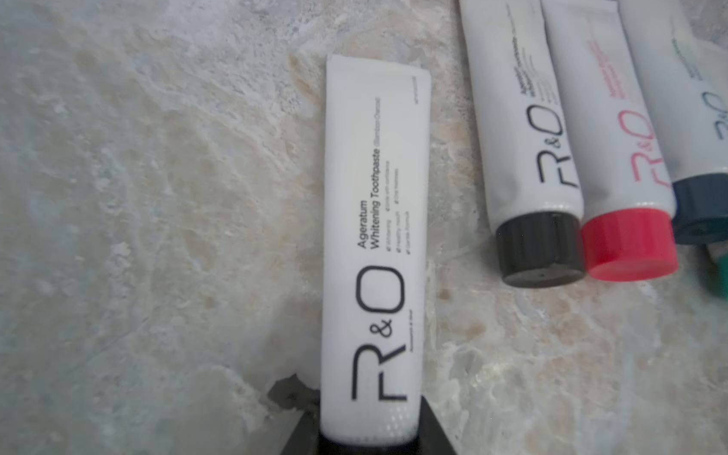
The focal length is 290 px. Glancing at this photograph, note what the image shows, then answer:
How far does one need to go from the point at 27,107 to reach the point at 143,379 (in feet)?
0.34

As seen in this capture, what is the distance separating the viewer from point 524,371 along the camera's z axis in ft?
0.36

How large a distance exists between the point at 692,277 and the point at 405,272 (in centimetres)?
15.2

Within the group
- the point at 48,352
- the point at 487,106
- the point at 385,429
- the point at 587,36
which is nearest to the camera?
the point at 385,429

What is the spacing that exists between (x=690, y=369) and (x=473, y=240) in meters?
0.11

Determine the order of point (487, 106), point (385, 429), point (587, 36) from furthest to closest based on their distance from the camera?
point (587, 36) → point (487, 106) → point (385, 429)

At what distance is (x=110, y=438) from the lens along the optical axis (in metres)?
0.09

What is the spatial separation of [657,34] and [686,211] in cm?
9.8

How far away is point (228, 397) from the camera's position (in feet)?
0.31

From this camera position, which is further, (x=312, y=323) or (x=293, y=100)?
(x=293, y=100)

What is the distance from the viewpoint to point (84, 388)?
89 mm

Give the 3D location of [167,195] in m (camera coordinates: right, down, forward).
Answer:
(-0.073, -0.011, 0.109)

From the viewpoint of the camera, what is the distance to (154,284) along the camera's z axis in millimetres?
100

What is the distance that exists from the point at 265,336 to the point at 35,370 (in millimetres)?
68

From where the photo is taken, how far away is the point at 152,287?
0.328 ft

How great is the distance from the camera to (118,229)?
4.09 inches

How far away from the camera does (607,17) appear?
0.16 metres

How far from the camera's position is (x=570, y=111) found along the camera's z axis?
0.13 m

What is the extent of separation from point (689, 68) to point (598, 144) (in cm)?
7.9

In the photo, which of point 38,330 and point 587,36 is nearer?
point 38,330

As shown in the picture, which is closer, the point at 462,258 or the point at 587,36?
the point at 462,258

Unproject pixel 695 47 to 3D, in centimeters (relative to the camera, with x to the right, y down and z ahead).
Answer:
(17.4, -8.8, 15.1)

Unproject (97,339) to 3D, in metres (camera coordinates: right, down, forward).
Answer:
(-0.086, 0.034, 0.094)
